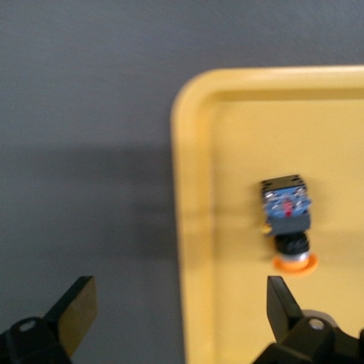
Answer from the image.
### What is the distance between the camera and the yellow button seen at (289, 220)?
Its depth is about 22.3 cm.

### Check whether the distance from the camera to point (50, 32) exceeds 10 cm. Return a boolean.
true

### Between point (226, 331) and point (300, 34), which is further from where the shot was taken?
Point (226, 331) is the farther one.

